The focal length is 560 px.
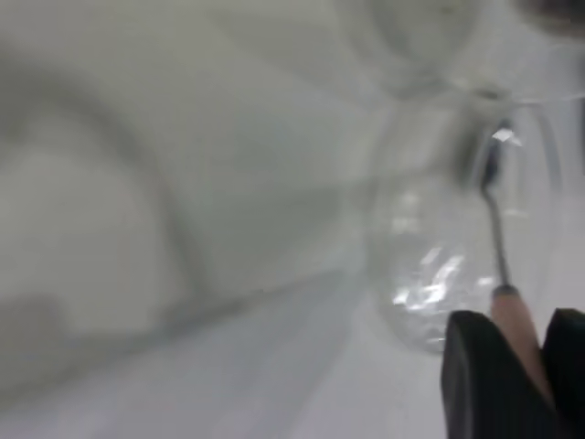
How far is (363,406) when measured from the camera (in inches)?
6.59

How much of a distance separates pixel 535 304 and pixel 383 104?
0.465 feet

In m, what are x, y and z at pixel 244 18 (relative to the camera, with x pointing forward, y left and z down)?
(0.122, 0.012, -0.045)

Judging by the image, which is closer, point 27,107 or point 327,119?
point 27,107

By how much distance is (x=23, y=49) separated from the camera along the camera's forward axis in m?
0.092

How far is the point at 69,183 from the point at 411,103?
0.106 meters

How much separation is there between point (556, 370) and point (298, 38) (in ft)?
0.301

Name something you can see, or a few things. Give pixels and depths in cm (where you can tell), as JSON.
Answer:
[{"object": "lid", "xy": [430, 284], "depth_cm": 18.7}, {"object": "spoon", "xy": [498, 248]}]

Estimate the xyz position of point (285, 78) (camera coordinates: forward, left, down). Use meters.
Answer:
(0.132, 0.003, -0.035)

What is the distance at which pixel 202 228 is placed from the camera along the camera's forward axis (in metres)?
0.120

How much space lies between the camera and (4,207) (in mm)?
92

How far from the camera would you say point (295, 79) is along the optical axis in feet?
0.442

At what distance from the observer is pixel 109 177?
10.4 cm

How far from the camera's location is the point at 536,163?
0.238 meters

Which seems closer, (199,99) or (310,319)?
(199,99)

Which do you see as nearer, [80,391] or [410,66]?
[80,391]

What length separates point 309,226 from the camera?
143 mm

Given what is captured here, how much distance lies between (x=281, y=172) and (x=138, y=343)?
5.1 cm
